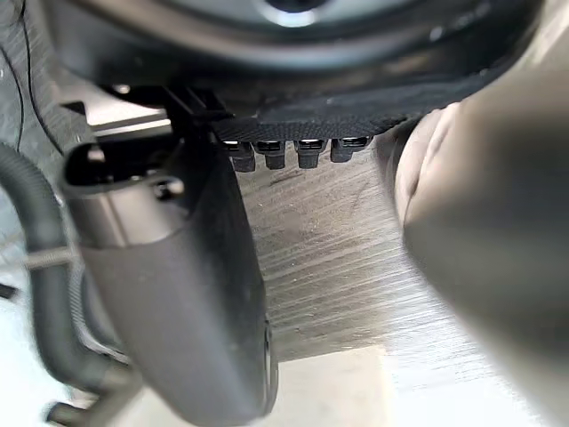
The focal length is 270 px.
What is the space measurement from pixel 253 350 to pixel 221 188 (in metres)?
0.040

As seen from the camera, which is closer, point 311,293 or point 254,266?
point 254,266

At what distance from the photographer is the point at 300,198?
0.627 meters

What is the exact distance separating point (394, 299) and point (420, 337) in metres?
0.120

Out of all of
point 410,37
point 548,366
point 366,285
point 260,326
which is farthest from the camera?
point 366,285

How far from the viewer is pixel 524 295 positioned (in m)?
0.114

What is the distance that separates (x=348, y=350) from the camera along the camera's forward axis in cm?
69.4

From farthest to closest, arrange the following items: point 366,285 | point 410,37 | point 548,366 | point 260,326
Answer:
point 366,285
point 548,366
point 260,326
point 410,37

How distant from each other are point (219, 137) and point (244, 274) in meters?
0.043

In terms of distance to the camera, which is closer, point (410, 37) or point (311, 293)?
point (410, 37)

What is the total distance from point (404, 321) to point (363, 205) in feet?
1.010

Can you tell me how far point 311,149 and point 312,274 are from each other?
1.908 ft

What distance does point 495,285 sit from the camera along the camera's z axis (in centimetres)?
12.3

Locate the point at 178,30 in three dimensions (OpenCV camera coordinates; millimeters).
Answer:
(-17, -28, 40)

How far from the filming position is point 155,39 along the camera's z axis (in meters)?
0.041

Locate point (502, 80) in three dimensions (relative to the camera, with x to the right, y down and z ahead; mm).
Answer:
(108, -70, 136)

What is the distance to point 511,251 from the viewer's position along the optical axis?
0.120 meters

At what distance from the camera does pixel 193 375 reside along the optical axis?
0.058m

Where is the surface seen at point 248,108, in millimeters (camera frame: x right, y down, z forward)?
(-9, -24, 58)

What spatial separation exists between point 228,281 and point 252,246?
0.74 inches

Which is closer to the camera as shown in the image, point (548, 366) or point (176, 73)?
point (176, 73)

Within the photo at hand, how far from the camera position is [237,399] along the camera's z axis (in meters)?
0.066

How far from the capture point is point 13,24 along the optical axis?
658mm
